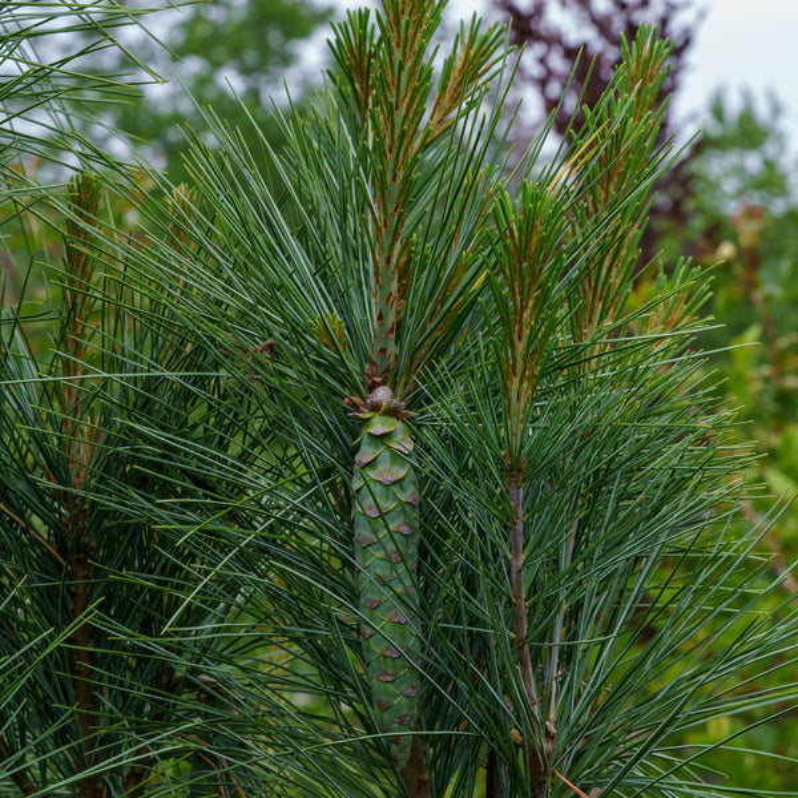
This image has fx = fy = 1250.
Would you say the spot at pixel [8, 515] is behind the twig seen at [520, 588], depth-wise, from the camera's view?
yes
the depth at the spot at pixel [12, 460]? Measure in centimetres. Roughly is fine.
About 57 cm.
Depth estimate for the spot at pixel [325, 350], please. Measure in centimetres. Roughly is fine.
The depth is 52 cm.
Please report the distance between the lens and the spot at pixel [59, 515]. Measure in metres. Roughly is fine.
The camera is 0.59 m from the spot at pixel [59, 515].
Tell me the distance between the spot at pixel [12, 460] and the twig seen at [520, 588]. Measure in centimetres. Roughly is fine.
Best guess: 24 cm.
